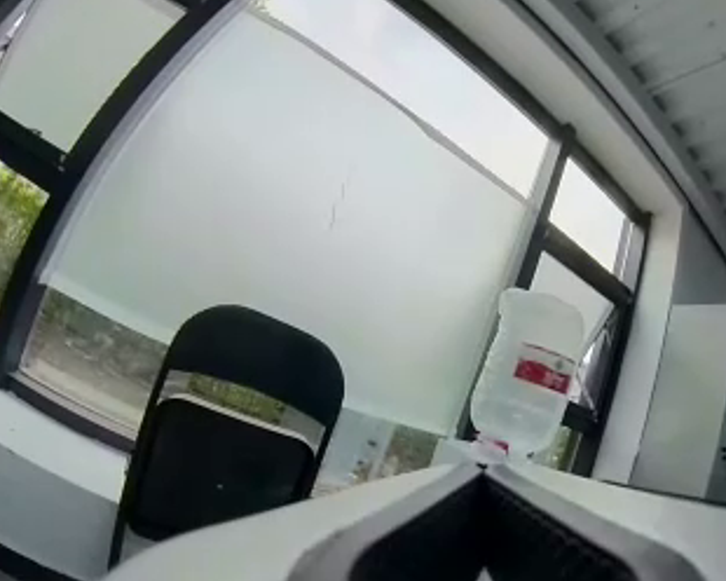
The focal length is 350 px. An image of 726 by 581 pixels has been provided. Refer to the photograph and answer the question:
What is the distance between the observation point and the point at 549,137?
1644 mm

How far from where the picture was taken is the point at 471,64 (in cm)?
151.0

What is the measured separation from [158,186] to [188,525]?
101.0 cm

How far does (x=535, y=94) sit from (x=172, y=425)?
6.653 feet

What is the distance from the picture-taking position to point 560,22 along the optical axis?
3.966ft

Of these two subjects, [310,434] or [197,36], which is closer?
[310,434]

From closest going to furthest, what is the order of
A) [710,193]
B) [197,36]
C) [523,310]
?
[523,310]
[197,36]
[710,193]

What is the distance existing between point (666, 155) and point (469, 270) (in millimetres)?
1426

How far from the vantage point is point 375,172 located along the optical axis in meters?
1.391

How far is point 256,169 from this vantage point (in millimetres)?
1270

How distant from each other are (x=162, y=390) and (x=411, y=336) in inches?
34.58

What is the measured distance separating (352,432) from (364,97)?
136.3cm

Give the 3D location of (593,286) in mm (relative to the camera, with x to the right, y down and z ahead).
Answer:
(1267, -18, 1681)

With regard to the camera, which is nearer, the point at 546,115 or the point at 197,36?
the point at 197,36

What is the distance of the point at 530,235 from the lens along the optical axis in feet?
4.875

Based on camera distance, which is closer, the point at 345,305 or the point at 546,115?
the point at 345,305

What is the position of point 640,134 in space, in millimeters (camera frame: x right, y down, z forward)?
(1478, -900, 1453)

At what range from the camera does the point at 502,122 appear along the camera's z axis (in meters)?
1.584

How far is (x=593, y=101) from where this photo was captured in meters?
1.379

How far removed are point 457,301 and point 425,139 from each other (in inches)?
28.35

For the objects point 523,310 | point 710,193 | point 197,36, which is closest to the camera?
point 523,310

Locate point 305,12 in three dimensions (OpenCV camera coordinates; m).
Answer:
(-0.314, -1.162, 1.332)

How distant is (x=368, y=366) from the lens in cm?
134.5
